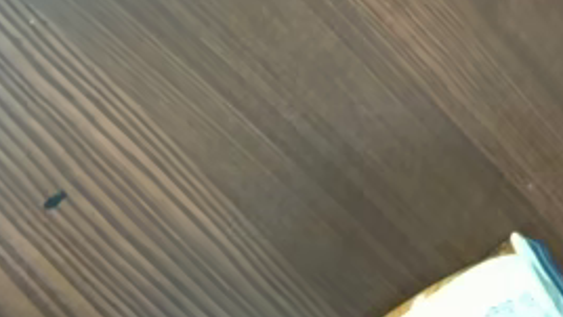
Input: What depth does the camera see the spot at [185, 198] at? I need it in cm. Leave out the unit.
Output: 36.9
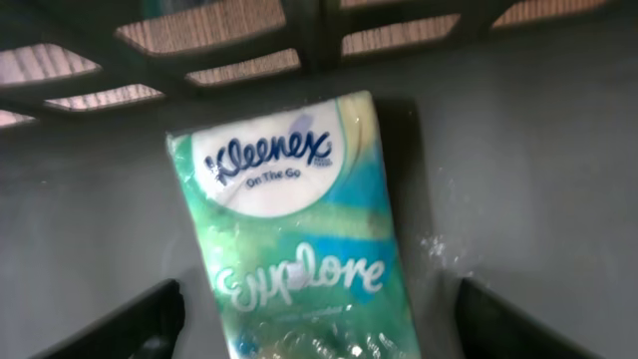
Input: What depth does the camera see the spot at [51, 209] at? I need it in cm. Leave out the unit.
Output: 11.4
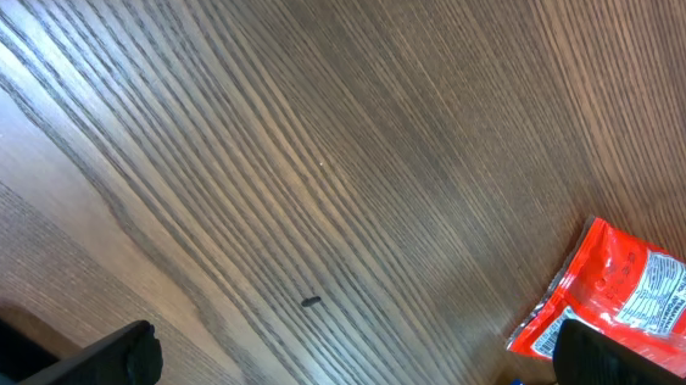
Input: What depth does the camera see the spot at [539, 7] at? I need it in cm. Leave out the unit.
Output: 18.3
